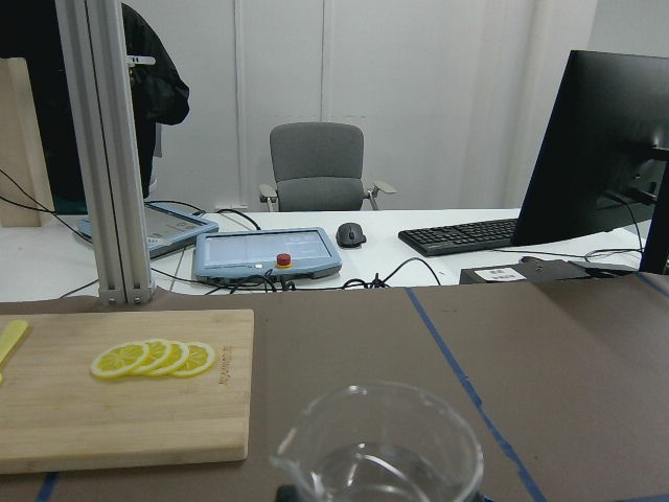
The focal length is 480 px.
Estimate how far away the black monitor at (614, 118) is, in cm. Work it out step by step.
Real size ≈ 31.7 cm
Edge pixels: (593, 232), (627, 56)
Size in the image = √((627 − 593)² + (232 − 56)²) = 179 px
Distance = focal length × real size / size in the image = 480 × 31.7 / 179 = 85.0 cm
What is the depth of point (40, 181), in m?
1.212
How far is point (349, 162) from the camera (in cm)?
225.6
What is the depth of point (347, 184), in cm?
223.4
